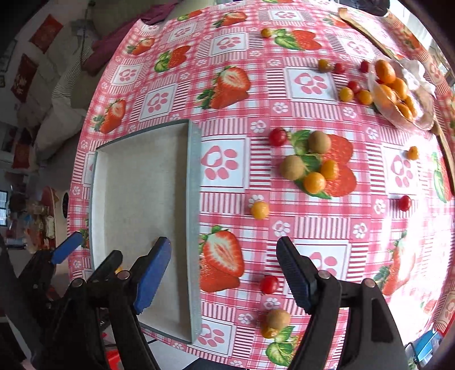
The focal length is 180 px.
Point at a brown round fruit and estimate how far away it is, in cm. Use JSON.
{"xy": [291, 167], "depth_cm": 16.7}
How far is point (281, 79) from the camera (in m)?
0.200
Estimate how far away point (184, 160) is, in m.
0.227
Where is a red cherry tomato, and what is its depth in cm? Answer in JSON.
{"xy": [269, 284], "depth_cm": 16.6}
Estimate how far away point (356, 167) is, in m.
0.161
